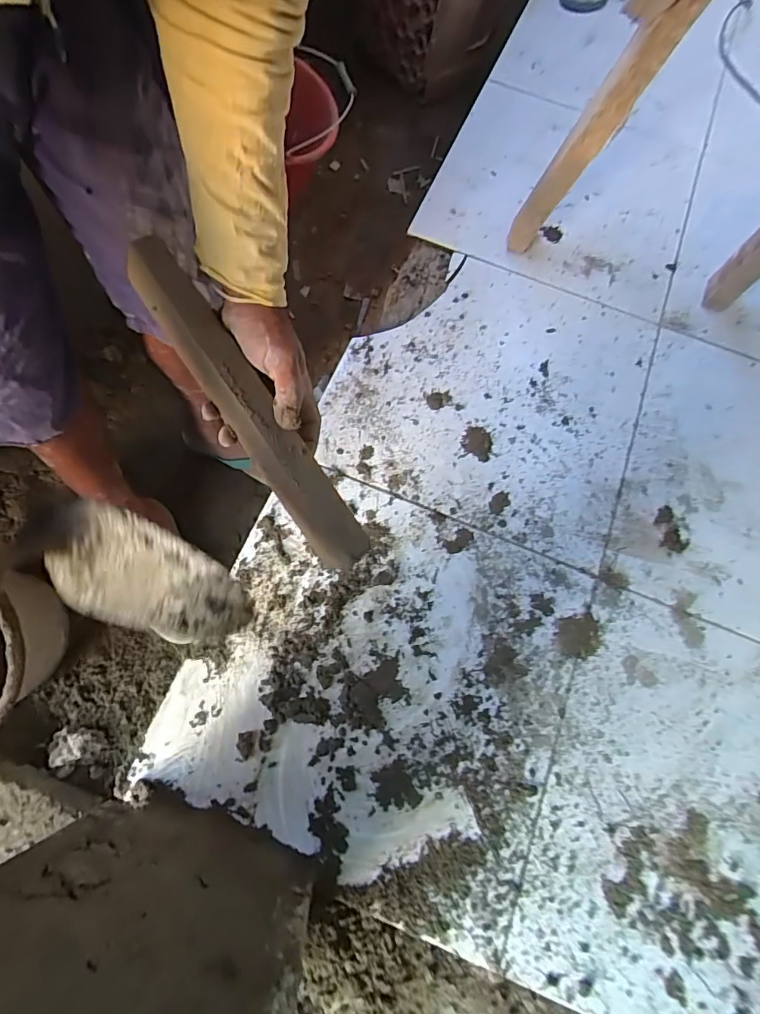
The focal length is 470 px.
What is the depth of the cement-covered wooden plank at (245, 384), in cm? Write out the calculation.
Endpoints: (135, 242), (354, 565)
Physical size ≈ 35.3 cm
Size in the image = √((354 - 135)² + (565 - 242)²) = 390 px
Distance from the camera = focal length × physical size / size in the image = 470 × 35.3 / 390 = 42.5 cm
